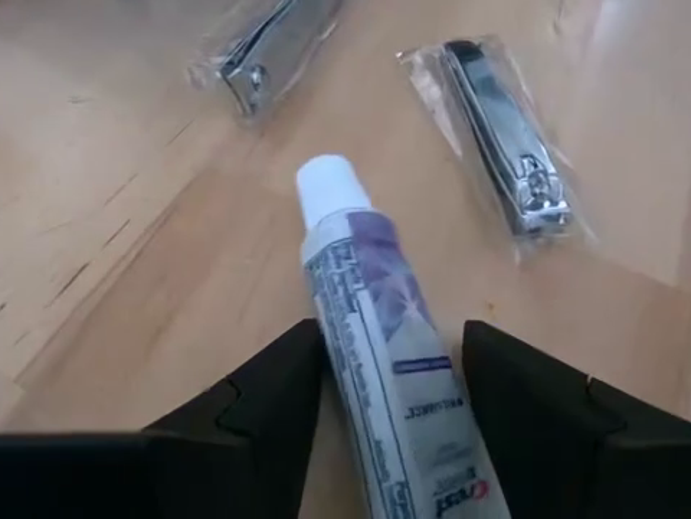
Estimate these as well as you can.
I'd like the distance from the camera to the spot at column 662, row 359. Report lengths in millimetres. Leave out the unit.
109
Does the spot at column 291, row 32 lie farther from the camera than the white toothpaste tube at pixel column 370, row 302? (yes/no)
yes
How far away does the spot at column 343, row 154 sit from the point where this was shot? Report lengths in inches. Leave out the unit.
5.4
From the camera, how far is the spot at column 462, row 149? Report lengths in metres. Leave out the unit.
0.138
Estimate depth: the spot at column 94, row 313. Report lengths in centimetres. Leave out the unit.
11.2
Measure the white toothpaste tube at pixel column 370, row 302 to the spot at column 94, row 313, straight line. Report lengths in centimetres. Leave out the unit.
6.7
